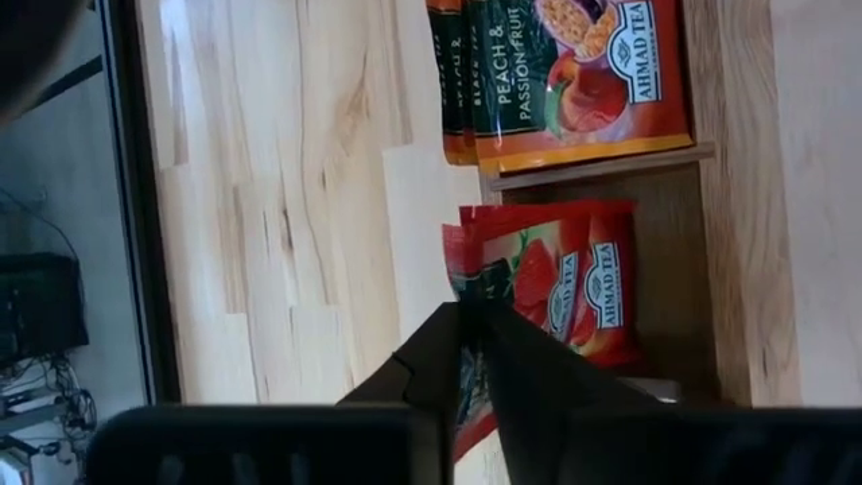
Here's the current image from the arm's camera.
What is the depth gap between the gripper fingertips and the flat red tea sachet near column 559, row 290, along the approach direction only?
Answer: About 3.4 cm, forward only.
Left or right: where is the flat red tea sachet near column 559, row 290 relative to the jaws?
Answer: That's right.
